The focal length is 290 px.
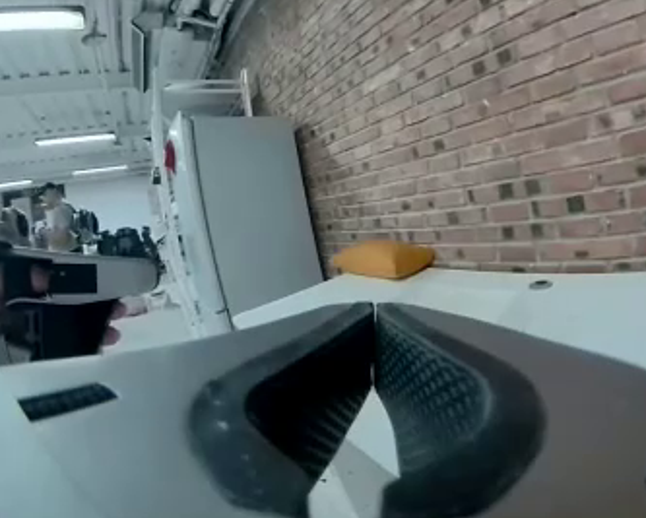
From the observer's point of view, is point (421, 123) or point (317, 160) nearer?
point (421, 123)

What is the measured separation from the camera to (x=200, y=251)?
124.3 centimetres

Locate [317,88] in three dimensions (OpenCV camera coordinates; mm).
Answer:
(-47, -796, 1232)

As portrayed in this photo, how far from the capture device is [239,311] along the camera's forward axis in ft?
4.351

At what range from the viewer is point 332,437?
0.102 meters

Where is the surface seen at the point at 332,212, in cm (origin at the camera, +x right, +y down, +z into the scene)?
(4.5, -22.3, 142.8)

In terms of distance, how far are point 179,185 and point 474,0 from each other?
141.7 centimetres

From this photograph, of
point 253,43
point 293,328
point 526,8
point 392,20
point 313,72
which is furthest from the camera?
point 253,43

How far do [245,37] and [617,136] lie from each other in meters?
2.353

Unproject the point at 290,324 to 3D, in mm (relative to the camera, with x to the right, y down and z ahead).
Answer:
(-11, 22, 101)

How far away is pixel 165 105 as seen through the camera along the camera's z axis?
174.9cm

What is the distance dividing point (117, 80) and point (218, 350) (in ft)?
13.712

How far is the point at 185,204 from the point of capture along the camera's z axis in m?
1.306

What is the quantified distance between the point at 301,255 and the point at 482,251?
2.878 feet

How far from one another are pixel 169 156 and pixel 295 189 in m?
0.630

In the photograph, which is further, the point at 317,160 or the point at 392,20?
the point at 317,160

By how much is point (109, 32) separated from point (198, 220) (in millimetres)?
2514

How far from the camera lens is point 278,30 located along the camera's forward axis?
4.537 feet

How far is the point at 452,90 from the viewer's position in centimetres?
69.3

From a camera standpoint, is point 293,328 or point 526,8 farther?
point 526,8

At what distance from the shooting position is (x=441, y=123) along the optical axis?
2.527 feet

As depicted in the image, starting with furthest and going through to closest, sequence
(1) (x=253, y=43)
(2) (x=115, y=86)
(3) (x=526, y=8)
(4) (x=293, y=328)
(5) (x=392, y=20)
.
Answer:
(2) (x=115, y=86)
(1) (x=253, y=43)
(5) (x=392, y=20)
(3) (x=526, y=8)
(4) (x=293, y=328)

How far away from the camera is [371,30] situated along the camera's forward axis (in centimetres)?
84.8
